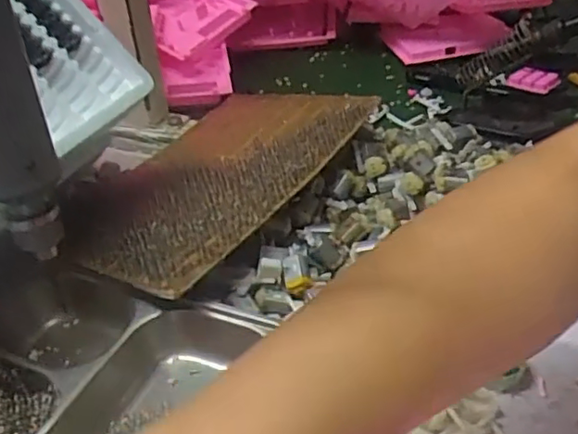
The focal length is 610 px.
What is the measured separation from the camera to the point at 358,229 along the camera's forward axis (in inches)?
18.82

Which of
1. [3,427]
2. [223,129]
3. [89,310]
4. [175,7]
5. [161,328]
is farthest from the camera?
[175,7]

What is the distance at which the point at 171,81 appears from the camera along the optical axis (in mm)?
751

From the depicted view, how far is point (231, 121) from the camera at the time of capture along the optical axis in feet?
2.024

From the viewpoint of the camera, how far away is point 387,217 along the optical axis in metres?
0.485

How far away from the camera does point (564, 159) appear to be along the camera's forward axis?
25.9 centimetres

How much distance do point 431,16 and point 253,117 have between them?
366 mm

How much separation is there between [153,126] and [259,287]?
29.0 centimetres

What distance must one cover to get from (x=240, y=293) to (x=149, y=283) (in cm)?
7.1

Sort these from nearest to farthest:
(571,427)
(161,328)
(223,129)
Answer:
(571,427)
(161,328)
(223,129)

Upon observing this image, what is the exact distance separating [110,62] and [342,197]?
221mm

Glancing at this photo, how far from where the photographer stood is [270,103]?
0.625 meters

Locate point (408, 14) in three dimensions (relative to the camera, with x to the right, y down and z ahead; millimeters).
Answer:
(162, -276, 829)

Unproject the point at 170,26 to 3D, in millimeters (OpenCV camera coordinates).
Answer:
(-148, -239, 762)

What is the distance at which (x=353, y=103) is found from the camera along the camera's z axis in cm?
57.0

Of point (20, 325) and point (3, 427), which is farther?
point (20, 325)

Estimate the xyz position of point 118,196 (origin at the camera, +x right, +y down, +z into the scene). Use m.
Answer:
(-0.149, -0.018, 0.530)

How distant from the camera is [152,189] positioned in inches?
20.56

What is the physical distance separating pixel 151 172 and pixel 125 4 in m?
0.166

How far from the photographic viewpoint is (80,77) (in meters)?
0.451

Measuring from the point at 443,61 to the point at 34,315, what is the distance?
0.577 m

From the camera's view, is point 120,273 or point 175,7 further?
point 175,7
